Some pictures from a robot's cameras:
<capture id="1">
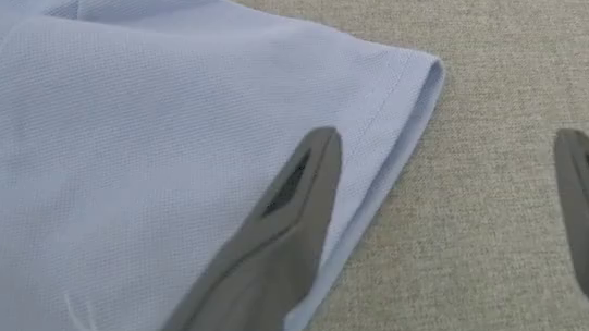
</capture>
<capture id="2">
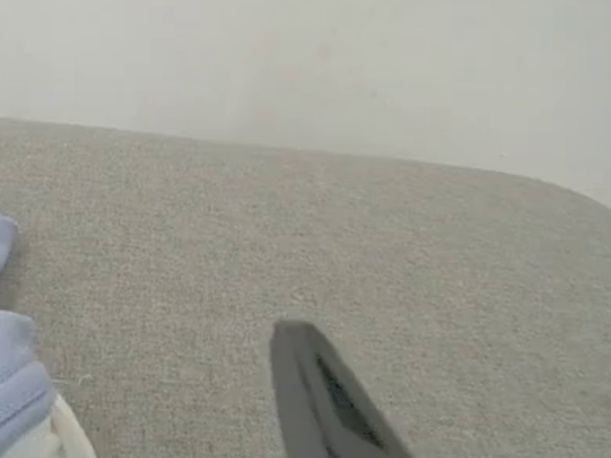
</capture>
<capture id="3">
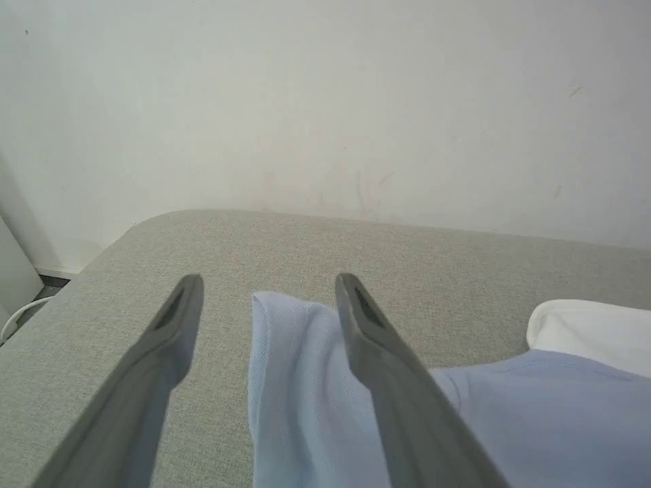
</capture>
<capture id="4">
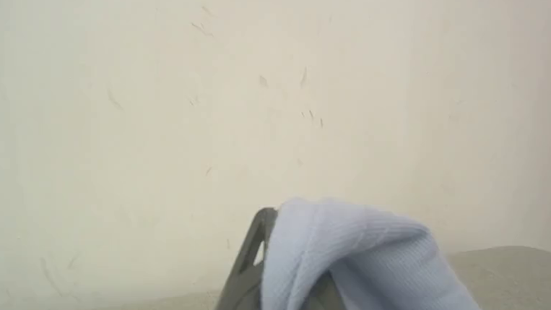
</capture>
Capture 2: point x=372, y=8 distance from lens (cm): 60
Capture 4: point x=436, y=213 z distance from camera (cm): 67
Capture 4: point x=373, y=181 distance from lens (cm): 61
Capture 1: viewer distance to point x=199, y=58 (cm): 19
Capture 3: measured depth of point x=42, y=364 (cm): 22
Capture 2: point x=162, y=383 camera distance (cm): 26
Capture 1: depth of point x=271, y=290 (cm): 8
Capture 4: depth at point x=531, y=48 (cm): 63
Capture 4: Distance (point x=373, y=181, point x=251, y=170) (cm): 22
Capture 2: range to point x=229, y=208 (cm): 39
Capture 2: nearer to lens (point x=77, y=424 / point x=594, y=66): point x=77, y=424
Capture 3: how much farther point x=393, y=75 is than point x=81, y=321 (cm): 18
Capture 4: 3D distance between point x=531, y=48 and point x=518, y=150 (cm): 19
